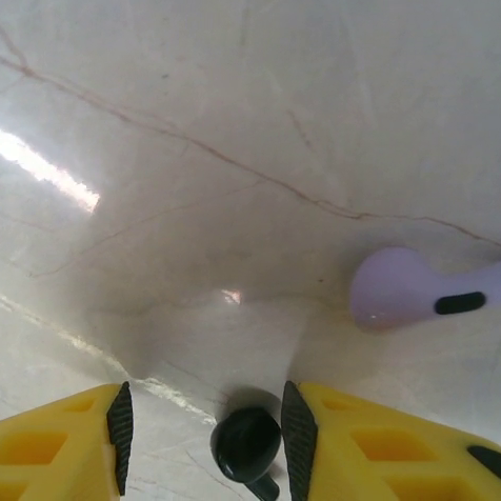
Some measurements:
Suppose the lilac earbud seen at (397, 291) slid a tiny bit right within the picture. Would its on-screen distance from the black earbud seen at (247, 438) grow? Yes.
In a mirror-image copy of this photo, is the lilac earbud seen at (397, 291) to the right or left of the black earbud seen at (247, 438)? Left.
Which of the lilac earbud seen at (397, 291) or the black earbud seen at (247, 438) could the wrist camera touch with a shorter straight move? The lilac earbud.
